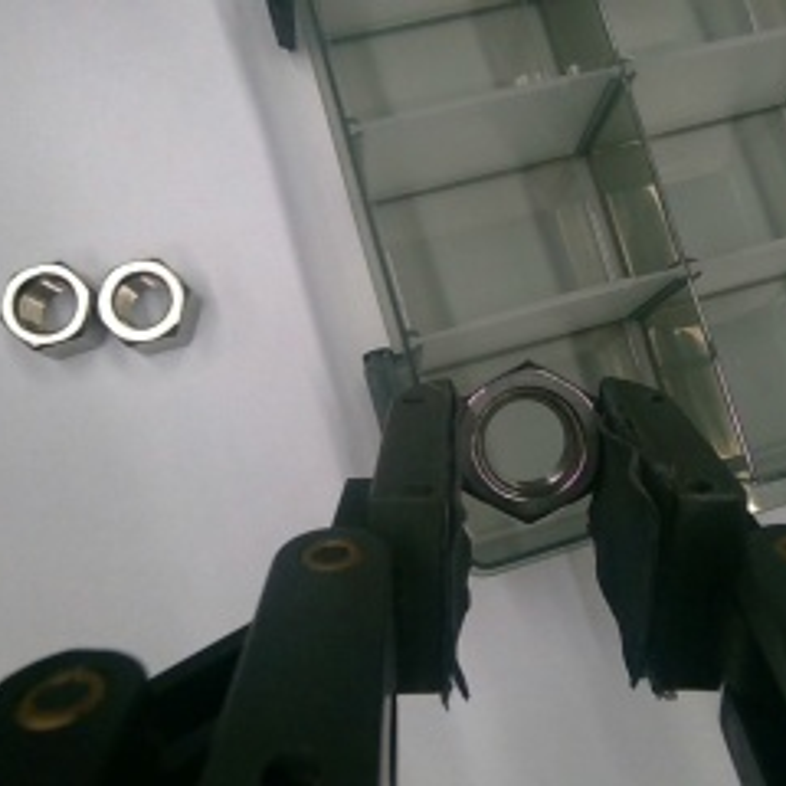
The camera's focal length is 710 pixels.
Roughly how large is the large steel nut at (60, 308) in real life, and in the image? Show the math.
Physical size ≈ 2.1 cm
Edge pixels: (5, 322), (94, 300)
Size in pixels = sqrt((94 - 5)^2 + (322 - 300)^2) = 92 px
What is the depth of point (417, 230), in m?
0.193
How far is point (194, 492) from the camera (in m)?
0.182
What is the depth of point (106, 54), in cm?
19.3
